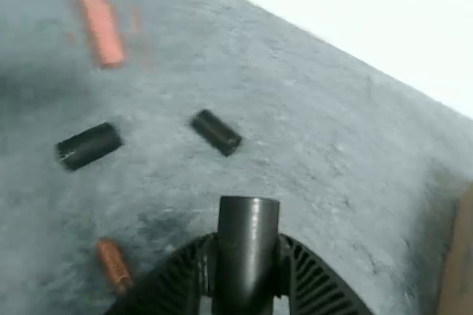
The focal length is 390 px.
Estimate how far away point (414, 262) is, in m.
0.250
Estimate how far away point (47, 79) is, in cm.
27.2
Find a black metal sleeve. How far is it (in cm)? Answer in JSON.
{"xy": [249, 219], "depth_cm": 12.0}
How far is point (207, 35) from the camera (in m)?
0.378
